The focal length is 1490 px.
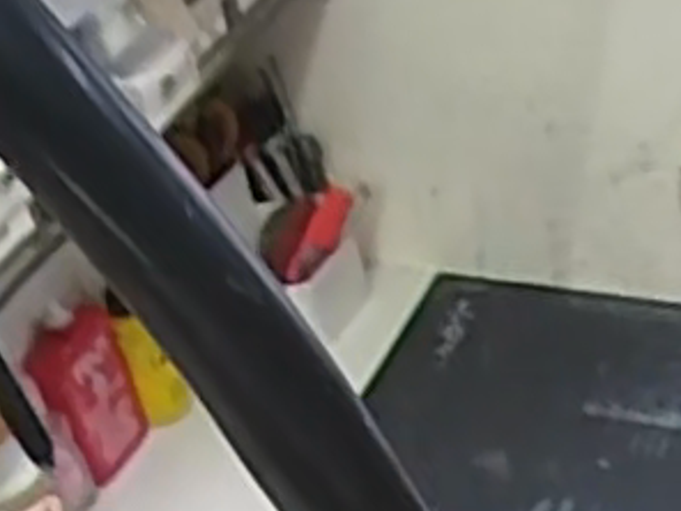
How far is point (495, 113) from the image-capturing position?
914mm

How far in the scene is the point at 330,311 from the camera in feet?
3.092

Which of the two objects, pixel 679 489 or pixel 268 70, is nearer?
pixel 679 489

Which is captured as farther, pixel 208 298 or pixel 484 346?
pixel 484 346

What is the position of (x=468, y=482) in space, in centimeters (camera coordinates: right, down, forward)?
(7.1, 12.6, 82.0)

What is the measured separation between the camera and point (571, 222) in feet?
2.966

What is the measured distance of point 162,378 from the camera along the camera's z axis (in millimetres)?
889

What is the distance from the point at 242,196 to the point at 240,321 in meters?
0.703

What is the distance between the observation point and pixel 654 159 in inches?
33.40

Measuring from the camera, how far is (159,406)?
0.897 metres

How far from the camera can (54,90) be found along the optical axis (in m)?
0.200

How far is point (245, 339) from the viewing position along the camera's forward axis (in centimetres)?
20.9

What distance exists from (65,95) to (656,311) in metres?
0.750

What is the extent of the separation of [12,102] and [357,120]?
75.5cm

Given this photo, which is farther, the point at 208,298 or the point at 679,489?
the point at 679,489

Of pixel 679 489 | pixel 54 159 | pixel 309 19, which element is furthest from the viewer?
pixel 309 19

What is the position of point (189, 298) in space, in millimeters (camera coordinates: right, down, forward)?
(-20, 6, 207)

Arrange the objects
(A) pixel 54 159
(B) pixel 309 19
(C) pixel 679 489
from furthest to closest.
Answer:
(B) pixel 309 19, (C) pixel 679 489, (A) pixel 54 159

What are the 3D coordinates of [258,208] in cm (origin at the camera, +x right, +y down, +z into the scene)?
(-4.9, -2.9, 92.2)

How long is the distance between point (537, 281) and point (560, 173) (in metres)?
0.092

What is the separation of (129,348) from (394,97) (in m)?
0.219

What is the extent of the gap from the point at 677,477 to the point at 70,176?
652 mm

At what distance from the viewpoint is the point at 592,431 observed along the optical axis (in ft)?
2.758
